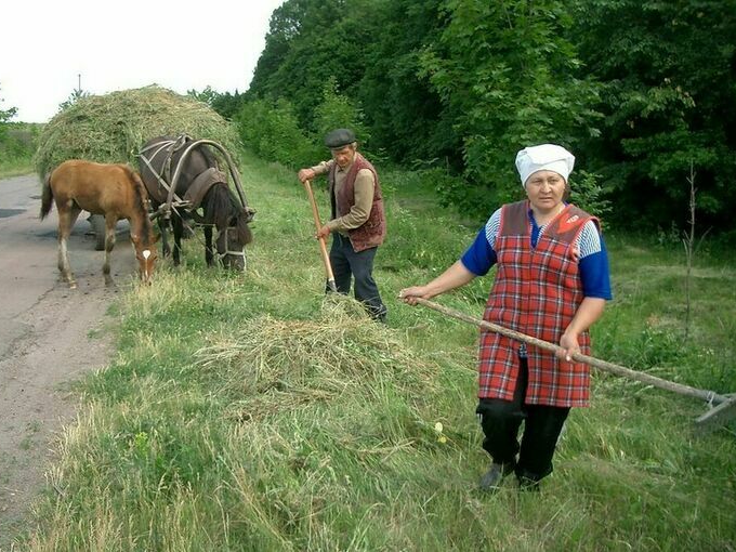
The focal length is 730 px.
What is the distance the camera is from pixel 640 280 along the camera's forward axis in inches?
398

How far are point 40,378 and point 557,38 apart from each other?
20.7ft

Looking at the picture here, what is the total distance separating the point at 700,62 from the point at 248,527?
11791mm

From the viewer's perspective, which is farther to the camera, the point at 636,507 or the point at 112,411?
the point at 112,411

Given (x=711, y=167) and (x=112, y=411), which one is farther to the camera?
(x=711, y=167)

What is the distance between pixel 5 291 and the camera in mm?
8351

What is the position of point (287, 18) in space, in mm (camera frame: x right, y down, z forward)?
(-8124, -25877, 72996)

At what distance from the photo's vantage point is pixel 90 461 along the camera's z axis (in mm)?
3819

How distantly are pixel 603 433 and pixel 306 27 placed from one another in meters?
62.3

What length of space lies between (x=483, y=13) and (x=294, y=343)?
458cm

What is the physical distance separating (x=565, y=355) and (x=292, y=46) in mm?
60132

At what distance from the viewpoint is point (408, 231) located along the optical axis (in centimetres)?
1117

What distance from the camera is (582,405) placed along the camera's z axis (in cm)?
326

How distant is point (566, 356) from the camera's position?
3.10 metres

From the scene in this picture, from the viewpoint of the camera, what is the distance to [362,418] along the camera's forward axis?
4.31m

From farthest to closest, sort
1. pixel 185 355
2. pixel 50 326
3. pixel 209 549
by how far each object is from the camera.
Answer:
pixel 50 326 → pixel 185 355 → pixel 209 549

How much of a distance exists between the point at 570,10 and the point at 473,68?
3.89 m

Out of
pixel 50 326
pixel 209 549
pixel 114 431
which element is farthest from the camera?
pixel 50 326

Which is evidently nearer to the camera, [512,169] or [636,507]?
[636,507]

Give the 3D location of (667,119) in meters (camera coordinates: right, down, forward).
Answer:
(5.13, -2.68, 12.62)

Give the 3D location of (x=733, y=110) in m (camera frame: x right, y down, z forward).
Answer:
(5.95, -2.69, 12.02)

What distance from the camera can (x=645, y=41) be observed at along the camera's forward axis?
1253cm

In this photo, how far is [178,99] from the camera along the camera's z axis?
11672 mm
